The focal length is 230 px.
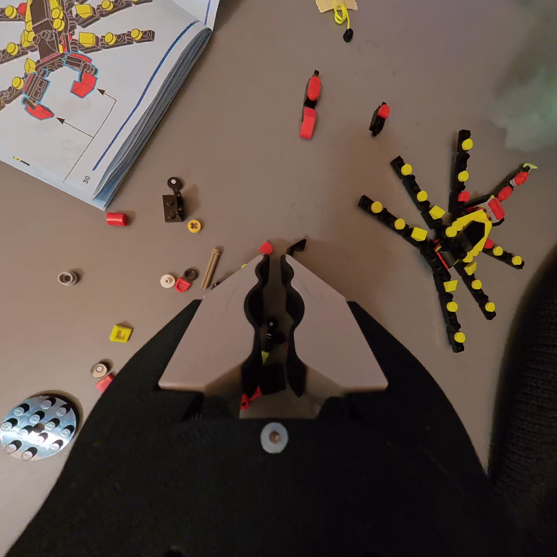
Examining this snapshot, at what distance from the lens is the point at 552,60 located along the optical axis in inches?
9.44

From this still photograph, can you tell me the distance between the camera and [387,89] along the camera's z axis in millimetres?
186

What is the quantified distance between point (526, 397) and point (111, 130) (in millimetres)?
336

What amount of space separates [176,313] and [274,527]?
121 mm

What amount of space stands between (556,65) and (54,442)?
0.519 m

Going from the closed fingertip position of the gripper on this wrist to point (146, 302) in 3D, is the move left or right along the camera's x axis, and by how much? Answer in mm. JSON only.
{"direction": "left", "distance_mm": 78}

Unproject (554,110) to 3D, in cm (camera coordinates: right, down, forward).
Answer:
(28.1, -17.1, 23.8)

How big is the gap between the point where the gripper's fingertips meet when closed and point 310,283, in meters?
0.052

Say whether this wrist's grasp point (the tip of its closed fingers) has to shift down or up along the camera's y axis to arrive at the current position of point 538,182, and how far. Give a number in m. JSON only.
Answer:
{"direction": "up", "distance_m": 0.079}

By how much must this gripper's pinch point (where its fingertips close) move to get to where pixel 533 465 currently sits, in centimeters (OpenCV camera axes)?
(19.2, 15.5, 2.4)

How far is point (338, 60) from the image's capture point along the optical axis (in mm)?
176

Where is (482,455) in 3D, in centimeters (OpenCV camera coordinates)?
(17.2, 15.0, 19.7)

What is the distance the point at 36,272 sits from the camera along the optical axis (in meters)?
0.124

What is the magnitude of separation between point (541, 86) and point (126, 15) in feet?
1.199

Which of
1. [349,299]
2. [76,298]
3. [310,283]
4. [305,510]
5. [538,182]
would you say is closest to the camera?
[305,510]

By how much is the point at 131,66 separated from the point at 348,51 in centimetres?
15.4

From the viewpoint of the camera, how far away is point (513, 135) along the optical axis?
22.1 cm

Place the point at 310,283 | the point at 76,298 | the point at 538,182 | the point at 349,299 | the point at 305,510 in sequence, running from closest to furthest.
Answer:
the point at 305,510 → the point at 310,283 → the point at 76,298 → the point at 349,299 → the point at 538,182

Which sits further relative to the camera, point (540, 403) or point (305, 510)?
point (540, 403)

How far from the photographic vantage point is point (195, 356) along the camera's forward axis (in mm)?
72

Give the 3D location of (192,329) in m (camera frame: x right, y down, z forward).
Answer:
(-0.030, 0.018, 0.082)

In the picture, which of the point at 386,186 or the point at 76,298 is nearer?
the point at 76,298

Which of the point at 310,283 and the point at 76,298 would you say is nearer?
the point at 310,283

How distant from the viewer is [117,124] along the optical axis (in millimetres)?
126

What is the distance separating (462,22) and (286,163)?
223 mm

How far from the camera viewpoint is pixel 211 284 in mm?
147

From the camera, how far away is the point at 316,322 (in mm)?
85
